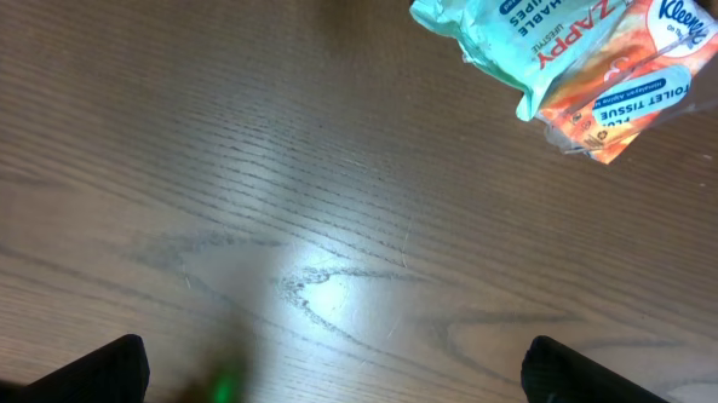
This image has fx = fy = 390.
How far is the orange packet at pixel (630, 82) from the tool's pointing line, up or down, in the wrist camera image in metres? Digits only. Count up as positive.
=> 0.049
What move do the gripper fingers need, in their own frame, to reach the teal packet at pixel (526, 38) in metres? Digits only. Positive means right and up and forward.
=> (0.085, 0.068, 0.119)
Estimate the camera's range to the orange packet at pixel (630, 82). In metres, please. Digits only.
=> 0.184
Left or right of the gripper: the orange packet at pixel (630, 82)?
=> right
